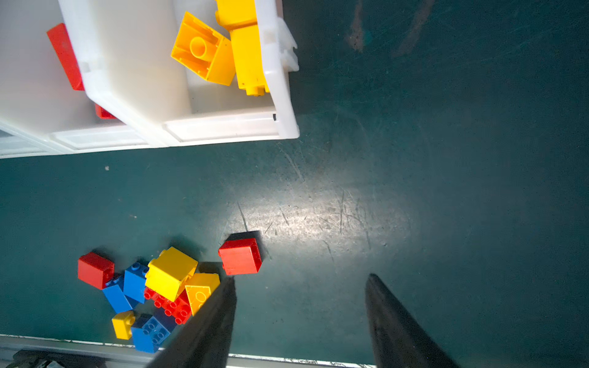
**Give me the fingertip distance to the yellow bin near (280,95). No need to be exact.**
roughly 10 cm

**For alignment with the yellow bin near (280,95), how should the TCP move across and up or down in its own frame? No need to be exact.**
left by 1 cm, then up by 7 cm

